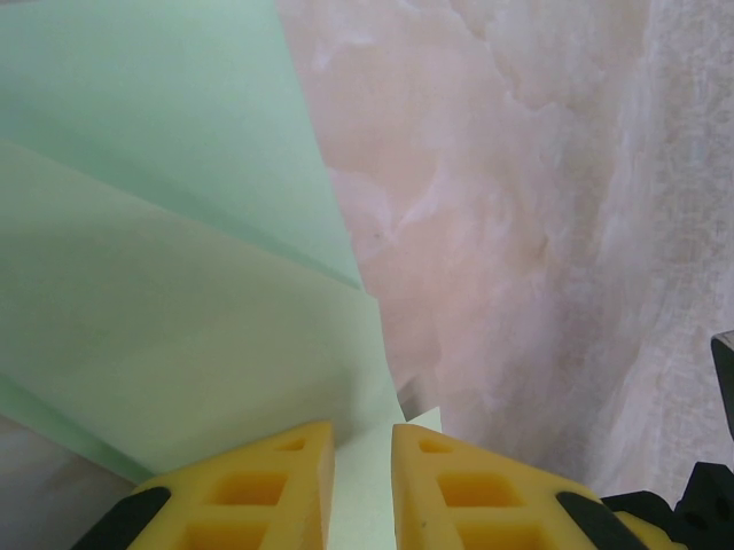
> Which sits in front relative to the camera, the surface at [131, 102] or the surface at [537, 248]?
The surface at [131, 102], it seems.
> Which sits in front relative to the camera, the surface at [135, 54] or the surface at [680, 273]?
The surface at [135, 54], it seems.
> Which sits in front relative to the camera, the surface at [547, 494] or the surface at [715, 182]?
The surface at [547, 494], it seems.
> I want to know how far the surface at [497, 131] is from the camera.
Somewhere near 0.131 meters.
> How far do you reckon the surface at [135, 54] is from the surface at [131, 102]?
Around 0.007 meters.
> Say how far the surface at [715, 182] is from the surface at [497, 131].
Best guess: 0.275 meters.
